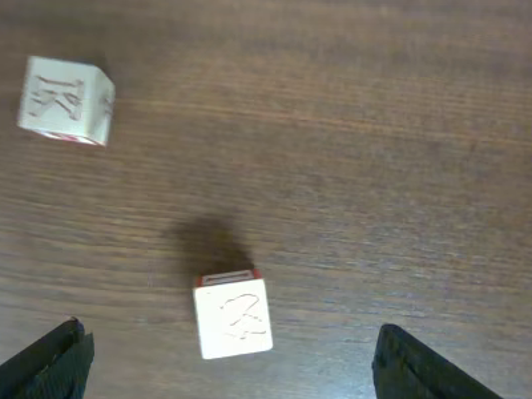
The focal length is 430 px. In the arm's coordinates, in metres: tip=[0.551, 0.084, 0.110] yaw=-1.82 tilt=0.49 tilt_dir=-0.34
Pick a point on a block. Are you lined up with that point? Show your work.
Block: pixel (230, 301)
Spot straight below the gripper: (218, 282)
Error right in the picture ≈ 0.005 m
Error up in the picture ≈ -0.008 m
Picture right, in the arm's axes = (cos(yaw), sin(yaw)) = (cos(-1.82), sin(-1.82)) = (-0.247, -0.969)
Picture up, in the arm's axes = (-sin(yaw), cos(yaw)) = (0.969, -0.247)
Move = error right * picture right + error up * picture up = 0.005 * (-0.247, -0.969) + (-0.008) * (0.969, -0.247) = (-0.009, -0.003) m
New position = tip + move = (0.551, 0.084) + (-0.009, -0.003) = (0.542, 0.081) m
Distance to move = sqrt((-0.009)^2 + (-0.003)^2) = 0.009 m
Lined up (within 0.02 m)? 0.009 < 0.02, so yes
